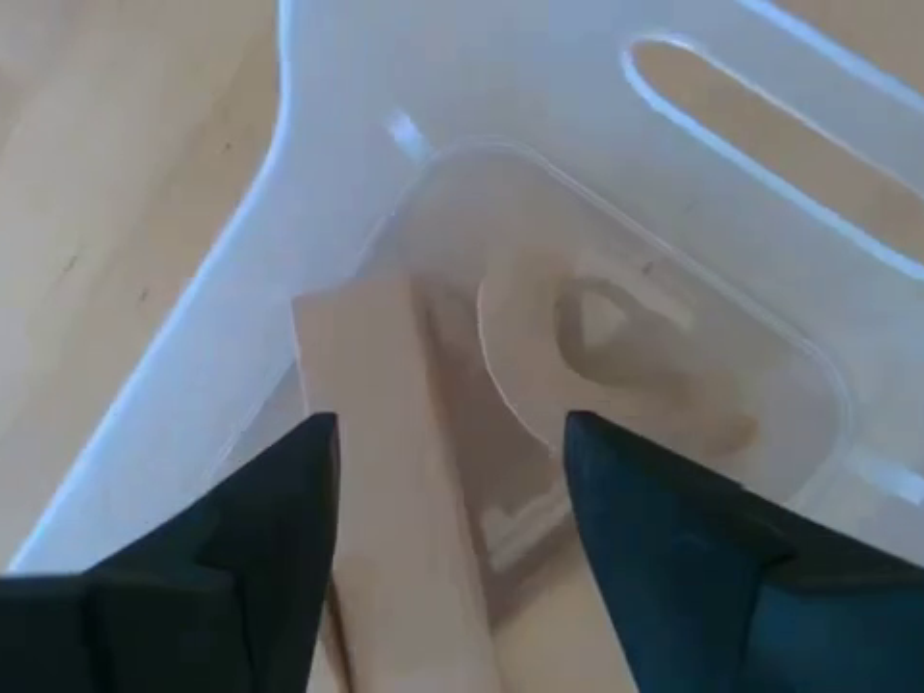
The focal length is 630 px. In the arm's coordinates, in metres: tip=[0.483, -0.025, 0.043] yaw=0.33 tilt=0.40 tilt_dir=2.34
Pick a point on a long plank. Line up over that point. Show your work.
Long plank: at (385, 480)
Spot straight below the gripper: (469, 419)
Error right in the image ≈ -0.017 m
Error up in the image ≈ -0.011 m
Image right, in the arm's axes = (cos(yaw), sin(yaw)) = (cos(0.33), sin(0.33)) = (0.946, 0.324)
Image up, in the arm's axes = (-sin(yaw), cos(yaw)) = (-0.324, 0.946)
Move = error right × image right + error up × image up = -0.017 × (0.946, 0.324) + (-0.011) × (-0.324, 0.946) = (-0.013, -0.016) m
Goal = tip + move = (0.483, -0.025) + (-0.013, -0.016) = (0.470, -0.041) m
Distance to move = √((-0.013)² + (-0.016)²) = 0.021 m
Lined up before moving (within 0.02 m)? 0.021 ≥ 0.02, so no
